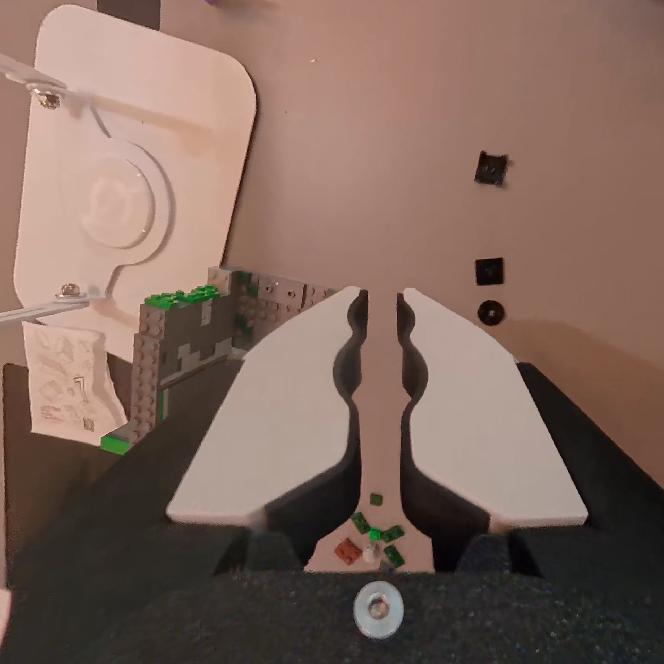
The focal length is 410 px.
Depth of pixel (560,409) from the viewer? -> ~7.8 centimetres
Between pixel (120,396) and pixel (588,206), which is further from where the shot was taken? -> pixel (120,396)
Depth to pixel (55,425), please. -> ~38.4 centimetres
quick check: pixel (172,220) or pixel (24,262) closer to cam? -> pixel (172,220)
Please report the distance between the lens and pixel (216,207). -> ~29.2 centimetres
